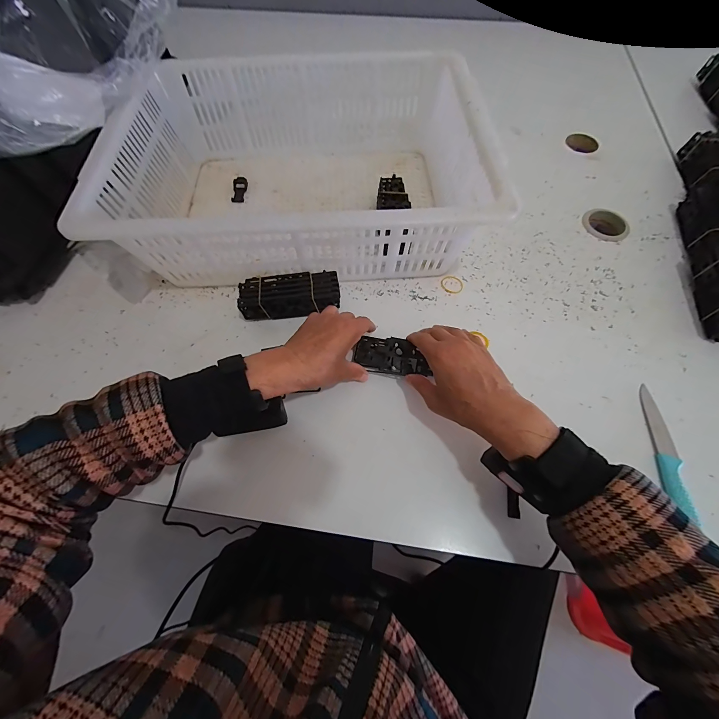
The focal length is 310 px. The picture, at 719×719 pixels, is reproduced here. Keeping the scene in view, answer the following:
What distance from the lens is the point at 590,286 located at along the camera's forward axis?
1.486 feet

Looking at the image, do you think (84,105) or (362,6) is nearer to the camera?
(84,105)

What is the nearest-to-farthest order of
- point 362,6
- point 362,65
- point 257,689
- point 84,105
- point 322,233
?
1. point 257,689
2. point 322,233
3. point 84,105
4. point 362,65
5. point 362,6

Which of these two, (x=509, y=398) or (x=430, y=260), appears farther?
(x=430, y=260)

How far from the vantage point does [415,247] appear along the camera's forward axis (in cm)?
39.4

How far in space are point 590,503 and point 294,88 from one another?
676mm

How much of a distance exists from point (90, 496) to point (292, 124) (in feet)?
2.03

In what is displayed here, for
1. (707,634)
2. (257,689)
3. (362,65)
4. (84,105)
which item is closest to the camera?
(707,634)

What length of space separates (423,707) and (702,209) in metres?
0.72

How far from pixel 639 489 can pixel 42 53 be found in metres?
0.79

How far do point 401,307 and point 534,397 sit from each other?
0.20 meters

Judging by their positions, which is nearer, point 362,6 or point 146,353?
point 146,353

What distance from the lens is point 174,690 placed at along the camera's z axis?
0.18 metres

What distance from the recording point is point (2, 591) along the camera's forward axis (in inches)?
6.52

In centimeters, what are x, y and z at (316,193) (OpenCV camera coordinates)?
(-7.4, -28.1, 52.9)

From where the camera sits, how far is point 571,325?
0.42 m

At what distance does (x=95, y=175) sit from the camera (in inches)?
14.50

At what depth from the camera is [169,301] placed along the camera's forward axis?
0.45 m

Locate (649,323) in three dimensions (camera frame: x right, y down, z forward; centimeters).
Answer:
(39.6, -5.0, 42.5)

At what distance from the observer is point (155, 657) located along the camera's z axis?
0.19 metres

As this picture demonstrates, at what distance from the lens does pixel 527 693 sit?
1.446ft

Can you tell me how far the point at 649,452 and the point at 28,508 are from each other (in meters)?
0.56

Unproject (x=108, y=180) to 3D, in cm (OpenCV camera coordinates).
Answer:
(-30.6, -21.8, 37.9)
